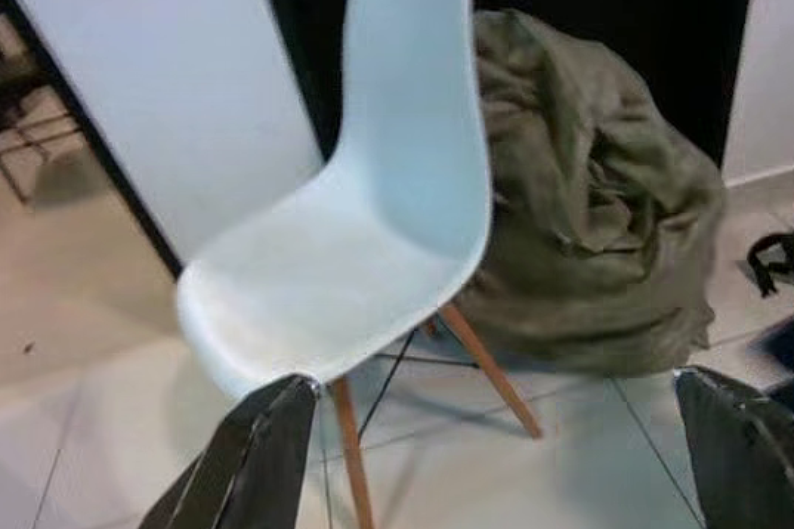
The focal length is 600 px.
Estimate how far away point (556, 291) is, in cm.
97.2
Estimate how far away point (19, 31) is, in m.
0.836
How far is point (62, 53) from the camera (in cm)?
85.9
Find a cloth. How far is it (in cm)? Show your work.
Position in the image: (587, 282)
Edge pixels: (583, 369), (604, 46)
Apparent size = √((604 - 583)² + (369 - 46)²) = 324 px
True size ≈ 54.0 cm
Distance = focal length × true size / apparent size = 600 × 54.0 / 324 = 100.0 cm
